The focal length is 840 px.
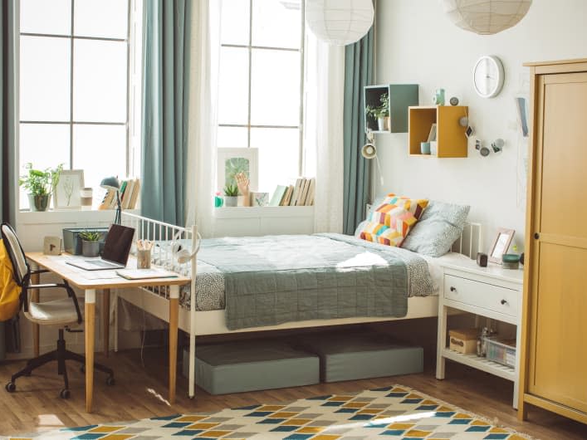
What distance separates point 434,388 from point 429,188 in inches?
56.8

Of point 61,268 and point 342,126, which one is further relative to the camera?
point 342,126

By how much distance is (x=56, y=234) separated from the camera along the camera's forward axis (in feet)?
16.9

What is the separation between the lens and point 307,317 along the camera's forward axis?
439 cm

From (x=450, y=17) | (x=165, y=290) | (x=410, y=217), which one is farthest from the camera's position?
(x=410, y=217)

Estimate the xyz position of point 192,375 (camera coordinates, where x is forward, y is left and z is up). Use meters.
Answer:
(4.21, 0.51, -0.78)

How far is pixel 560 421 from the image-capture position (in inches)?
157

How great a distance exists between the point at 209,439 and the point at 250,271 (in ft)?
3.08

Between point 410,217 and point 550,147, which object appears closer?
point 550,147

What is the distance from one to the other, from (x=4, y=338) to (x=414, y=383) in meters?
2.40

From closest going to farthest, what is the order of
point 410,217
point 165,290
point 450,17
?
point 450,17 → point 165,290 → point 410,217

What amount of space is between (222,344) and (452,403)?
1.40 meters

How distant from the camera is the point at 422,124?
5.35 m

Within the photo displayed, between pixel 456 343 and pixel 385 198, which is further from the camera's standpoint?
pixel 385 198

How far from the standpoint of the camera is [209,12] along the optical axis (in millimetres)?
5429

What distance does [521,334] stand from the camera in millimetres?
3969

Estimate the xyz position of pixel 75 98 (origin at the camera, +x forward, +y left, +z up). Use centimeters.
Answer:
(537, 139, 78)

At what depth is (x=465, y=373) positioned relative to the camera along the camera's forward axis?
491 centimetres

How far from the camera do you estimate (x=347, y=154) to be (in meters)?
5.93

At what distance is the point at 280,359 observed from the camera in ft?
15.0

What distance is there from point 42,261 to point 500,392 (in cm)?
260

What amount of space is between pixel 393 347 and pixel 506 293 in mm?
908

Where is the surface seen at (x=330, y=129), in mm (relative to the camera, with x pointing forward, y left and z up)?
(5868, -262, 637)
